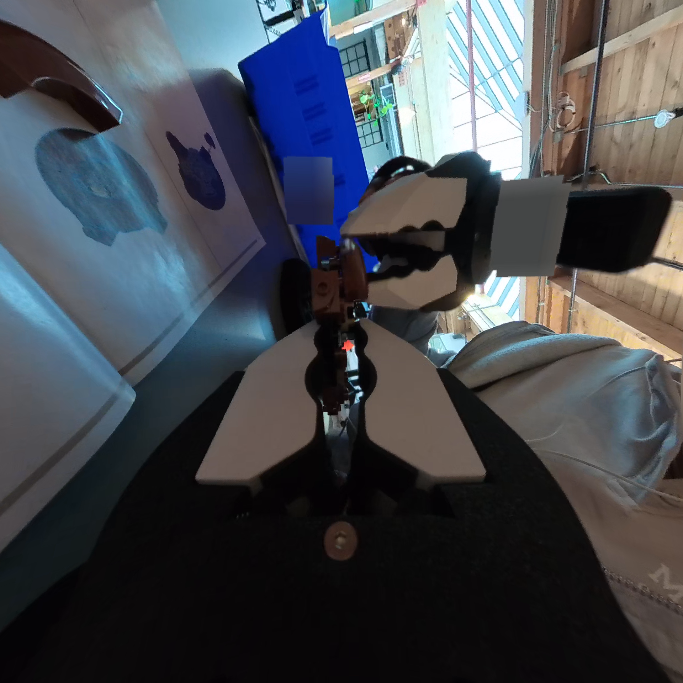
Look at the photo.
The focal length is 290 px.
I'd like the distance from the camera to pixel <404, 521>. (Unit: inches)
approx. 2.1 in
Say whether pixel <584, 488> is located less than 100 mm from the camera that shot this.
no
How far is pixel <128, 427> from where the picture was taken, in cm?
approx. 10.0 cm
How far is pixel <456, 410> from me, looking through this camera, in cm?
approx. 7.9 cm
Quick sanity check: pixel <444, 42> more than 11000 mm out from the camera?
no
